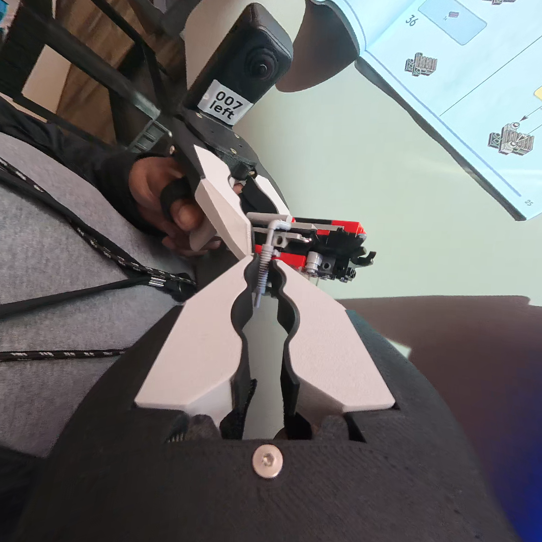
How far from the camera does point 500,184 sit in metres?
0.17

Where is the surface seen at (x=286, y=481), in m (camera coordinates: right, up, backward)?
(0.003, -0.039, -0.046)

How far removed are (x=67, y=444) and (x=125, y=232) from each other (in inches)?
10.42

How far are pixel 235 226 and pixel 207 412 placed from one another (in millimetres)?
115

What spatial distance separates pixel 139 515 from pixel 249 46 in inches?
9.79

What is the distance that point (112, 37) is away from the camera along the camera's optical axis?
2.77 meters

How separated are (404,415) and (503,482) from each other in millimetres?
162

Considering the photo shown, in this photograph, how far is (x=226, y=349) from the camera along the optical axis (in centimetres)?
7.8

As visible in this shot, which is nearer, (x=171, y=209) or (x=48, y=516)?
(x=48, y=516)

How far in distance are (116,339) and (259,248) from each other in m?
0.16

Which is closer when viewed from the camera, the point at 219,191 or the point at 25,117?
the point at 219,191

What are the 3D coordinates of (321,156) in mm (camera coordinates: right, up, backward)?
(47, 107, -249)

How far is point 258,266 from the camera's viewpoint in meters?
0.13

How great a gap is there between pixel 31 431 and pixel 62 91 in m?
4.62

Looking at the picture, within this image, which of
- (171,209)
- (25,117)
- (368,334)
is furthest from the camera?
(25,117)

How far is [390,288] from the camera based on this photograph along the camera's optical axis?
198mm

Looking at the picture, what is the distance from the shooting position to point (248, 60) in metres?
0.20

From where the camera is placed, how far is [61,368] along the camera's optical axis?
184 millimetres

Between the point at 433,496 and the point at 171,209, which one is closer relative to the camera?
the point at 433,496

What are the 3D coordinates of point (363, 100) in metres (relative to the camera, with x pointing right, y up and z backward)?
(0.081, 0.149, -0.236)

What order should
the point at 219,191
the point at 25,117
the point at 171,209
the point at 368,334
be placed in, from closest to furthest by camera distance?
the point at 368,334
the point at 219,191
the point at 171,209
the point at 25,117

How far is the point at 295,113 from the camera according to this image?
10.80 inches

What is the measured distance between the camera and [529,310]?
155 millimetres
